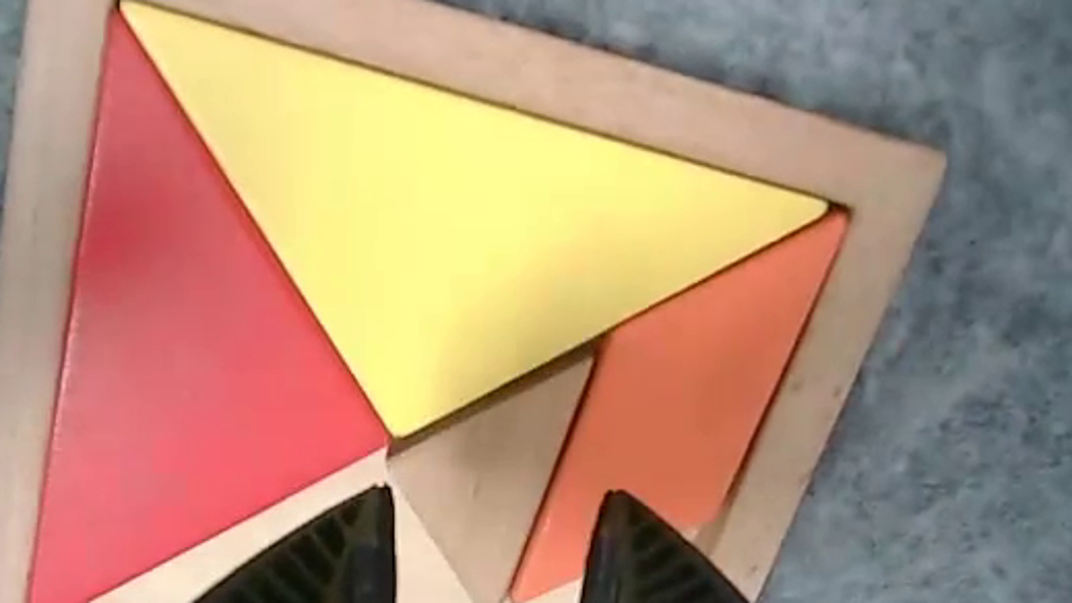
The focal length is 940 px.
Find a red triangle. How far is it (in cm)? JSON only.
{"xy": [182, 354], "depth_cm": 13.7}
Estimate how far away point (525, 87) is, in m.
0.124
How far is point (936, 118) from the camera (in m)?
0.134
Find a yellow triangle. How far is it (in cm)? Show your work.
Position in the image: (453, 242)
Edge pixels: (382, 420), (474, 102)
Size in pixels = √((474 − 382)² + (420 − 102)²) = 331 px
Physical size ≈ 4.7 cm
Depth = focal length × physical size ÷ size in pixels = 940 × 4.7 ÷ 331 = 13.3 cm
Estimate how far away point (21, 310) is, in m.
0.135
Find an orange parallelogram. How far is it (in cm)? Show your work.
Position in the image: (676, 418)
Edge pixels: (594, 369), (752, 440)
Size in pixels = √((752 − 594)² + (440 − 369)²) = 173 px
Physical size ≈ 2.6 cm
Depth = focal length × physical size ÷ size in pixels = 940 × 2.6 ÷ 173 = 14.1 cm
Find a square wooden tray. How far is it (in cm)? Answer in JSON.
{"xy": [474, 54], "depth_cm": 12.3}
